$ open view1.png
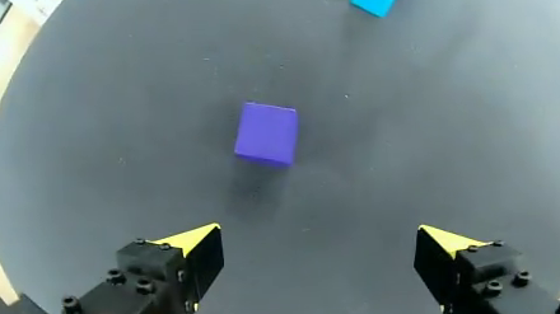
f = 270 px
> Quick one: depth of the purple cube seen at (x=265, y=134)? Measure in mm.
142 millimetres.
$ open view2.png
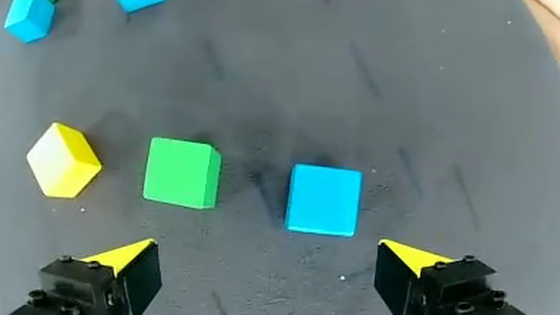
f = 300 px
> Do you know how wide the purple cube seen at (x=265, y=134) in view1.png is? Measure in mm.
33 millimetres.
